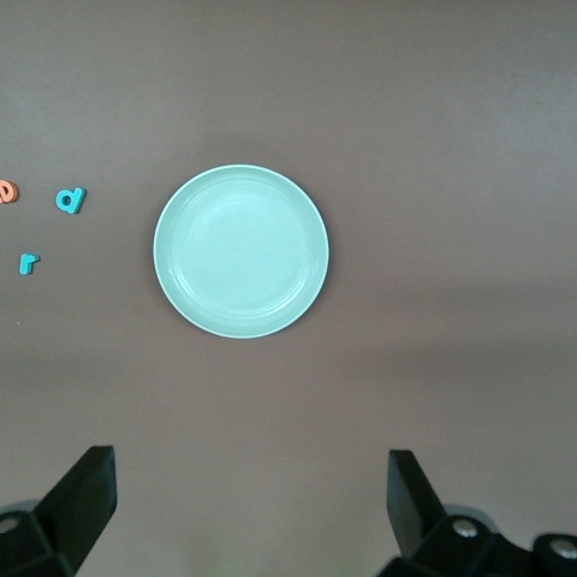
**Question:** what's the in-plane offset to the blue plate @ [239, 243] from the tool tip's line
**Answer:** 4.0 cm to the left / 7.0 cm up

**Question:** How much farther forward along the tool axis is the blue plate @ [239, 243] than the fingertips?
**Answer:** 39.5 cm

